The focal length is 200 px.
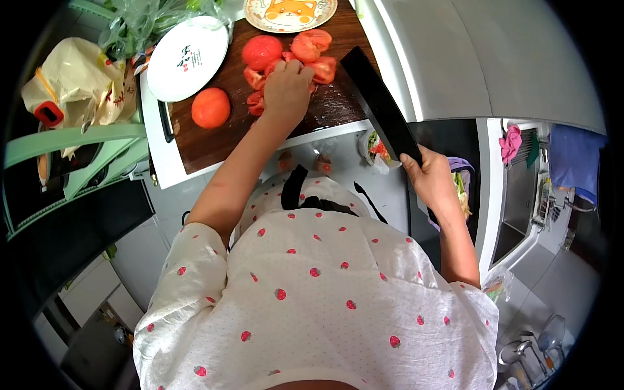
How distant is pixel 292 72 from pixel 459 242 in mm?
349

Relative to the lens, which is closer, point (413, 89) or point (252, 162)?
point (252, 162)

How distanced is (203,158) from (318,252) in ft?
1.006

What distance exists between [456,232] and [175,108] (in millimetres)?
543

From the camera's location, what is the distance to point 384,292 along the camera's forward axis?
0.149 meters

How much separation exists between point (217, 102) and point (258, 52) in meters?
0.110

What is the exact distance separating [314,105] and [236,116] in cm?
14.9

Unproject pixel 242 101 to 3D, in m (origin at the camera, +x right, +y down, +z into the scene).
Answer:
(-0.124, -0.174, 0.337)

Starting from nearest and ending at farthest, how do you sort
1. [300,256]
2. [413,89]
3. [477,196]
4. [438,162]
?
[300,256] → [438,162] → [413,89] → [477,196]

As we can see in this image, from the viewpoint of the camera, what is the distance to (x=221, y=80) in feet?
1.031

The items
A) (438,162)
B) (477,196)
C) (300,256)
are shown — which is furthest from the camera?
(477,196)

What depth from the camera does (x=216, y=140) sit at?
35.1 centimetres

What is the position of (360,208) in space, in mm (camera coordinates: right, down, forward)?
(98, 28, 367)

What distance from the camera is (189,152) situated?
13.87 inches

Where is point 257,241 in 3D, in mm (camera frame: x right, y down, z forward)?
(-51, 48, 193)

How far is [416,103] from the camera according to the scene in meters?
0.330

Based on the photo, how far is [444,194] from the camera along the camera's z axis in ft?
0.712

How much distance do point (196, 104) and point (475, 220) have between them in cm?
89.2

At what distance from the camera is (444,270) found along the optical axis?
252 mm

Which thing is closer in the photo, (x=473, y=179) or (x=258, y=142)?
(x=258, y=142)

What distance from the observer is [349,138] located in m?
1.147

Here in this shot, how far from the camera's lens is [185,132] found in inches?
13.42
